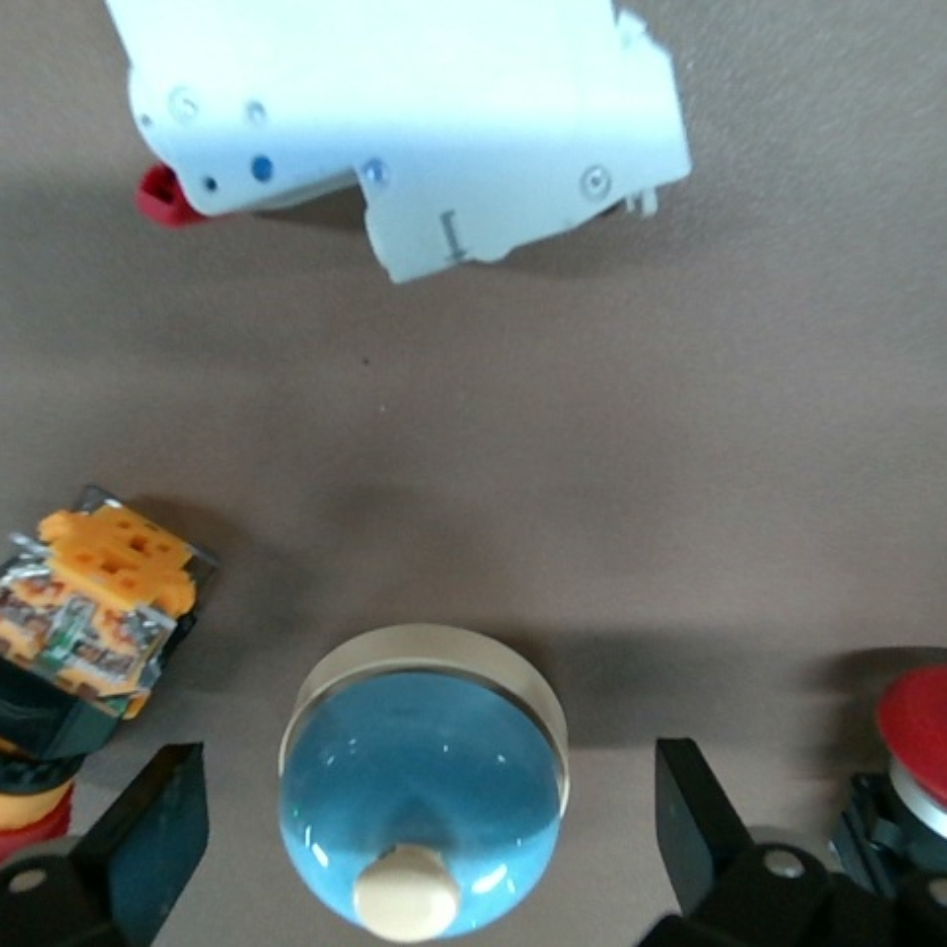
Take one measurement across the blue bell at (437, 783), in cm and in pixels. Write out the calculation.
Real size ≈ 5.9 cm
Endpoints: (279, 783), (569, 783)
Size in the image = 569 - 279 = 290 px
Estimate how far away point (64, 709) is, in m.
0.142
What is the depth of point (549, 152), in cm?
9.8
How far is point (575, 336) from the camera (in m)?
0.142
